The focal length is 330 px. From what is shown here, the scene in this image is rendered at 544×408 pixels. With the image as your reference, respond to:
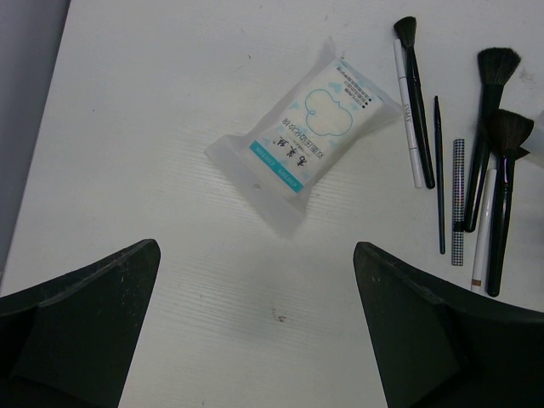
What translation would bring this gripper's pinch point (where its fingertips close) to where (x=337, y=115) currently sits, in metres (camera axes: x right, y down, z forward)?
(0.067, -0.101, 0.146)

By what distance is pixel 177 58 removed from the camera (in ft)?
1.113

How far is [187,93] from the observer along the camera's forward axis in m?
0.338

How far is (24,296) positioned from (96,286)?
18 mm

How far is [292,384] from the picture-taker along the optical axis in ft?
1.095

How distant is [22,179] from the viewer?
35.3cm

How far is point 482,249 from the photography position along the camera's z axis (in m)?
0.334

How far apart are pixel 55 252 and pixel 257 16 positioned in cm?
31.9

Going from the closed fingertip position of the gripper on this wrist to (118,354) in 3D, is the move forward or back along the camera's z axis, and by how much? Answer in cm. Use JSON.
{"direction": "back", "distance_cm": 3.8}

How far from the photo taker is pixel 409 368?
0.093 metres

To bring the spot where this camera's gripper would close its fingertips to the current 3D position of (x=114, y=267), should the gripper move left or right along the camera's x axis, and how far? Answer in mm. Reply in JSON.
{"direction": "left", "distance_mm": 45}

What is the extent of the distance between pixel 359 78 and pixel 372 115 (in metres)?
0.037

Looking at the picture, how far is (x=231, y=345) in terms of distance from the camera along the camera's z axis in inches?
13.15

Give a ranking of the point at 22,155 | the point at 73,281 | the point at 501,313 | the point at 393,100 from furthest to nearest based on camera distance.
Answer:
the point at 22,155
the point at 393,100
the point at 73,281
the point at 501,313

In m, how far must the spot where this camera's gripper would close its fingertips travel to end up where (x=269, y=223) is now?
0.186

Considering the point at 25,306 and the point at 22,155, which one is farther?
the point at 22,155

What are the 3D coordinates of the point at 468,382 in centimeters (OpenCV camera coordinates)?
(4.1, 3.5, 6.7)

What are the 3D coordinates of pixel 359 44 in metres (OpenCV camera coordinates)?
(0.094, -0.170, 0.339)

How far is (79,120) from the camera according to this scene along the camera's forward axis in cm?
33.8

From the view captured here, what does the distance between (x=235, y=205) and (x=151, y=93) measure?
14.4 centimetres

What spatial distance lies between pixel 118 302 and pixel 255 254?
22.8 centimetres

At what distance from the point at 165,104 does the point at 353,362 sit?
1.067ft

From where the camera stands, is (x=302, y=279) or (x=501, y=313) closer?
(x=501, y=313)

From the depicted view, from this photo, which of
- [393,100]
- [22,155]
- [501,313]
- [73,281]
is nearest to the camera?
[501,313]

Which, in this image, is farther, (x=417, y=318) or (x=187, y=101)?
(x=187, y=101)

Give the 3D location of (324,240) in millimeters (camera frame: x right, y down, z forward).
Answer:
(57, 32, 336)

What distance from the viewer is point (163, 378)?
0.333 metres
